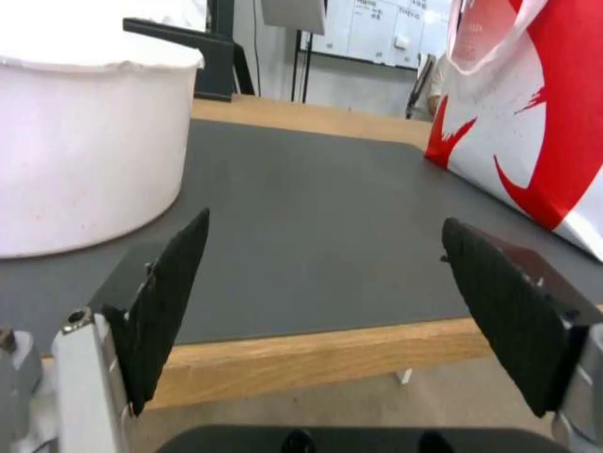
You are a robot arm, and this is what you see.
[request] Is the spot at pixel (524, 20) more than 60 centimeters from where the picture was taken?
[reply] No
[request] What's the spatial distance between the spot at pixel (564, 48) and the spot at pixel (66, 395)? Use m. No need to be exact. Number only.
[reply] 0.43
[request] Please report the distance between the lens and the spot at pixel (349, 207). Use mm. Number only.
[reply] 319
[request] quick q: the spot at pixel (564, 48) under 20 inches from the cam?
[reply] Yes
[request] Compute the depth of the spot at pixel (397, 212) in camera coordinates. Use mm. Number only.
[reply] 331
